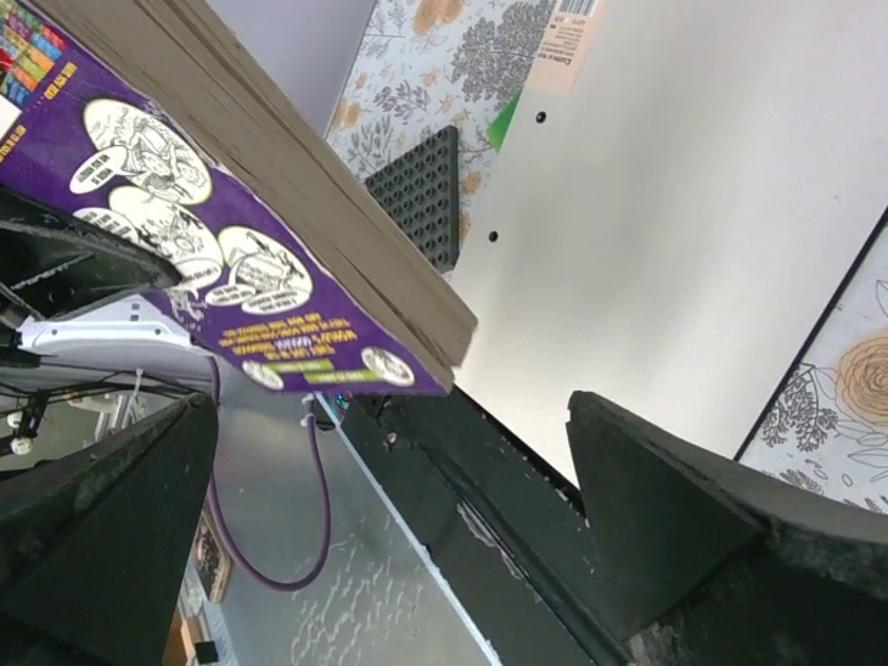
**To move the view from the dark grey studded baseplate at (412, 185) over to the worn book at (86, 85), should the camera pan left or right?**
left

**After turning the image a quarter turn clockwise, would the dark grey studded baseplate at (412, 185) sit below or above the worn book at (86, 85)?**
below

